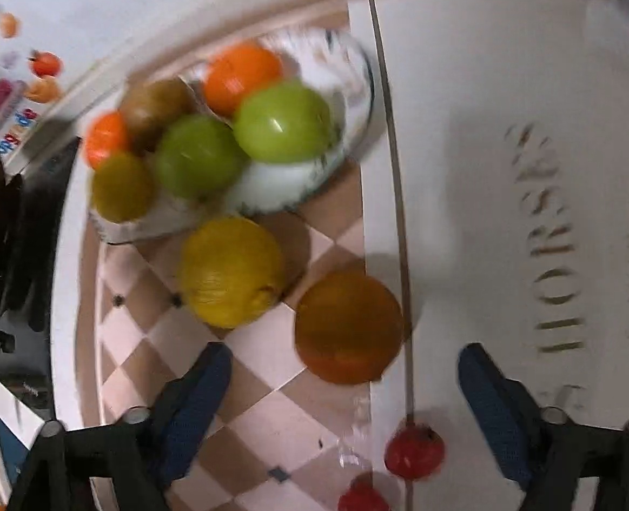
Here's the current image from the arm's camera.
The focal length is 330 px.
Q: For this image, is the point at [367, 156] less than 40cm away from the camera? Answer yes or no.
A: Yes.
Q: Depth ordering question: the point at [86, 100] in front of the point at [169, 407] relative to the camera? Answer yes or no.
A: No.
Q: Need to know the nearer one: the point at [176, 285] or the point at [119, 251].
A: point at [176, 285]
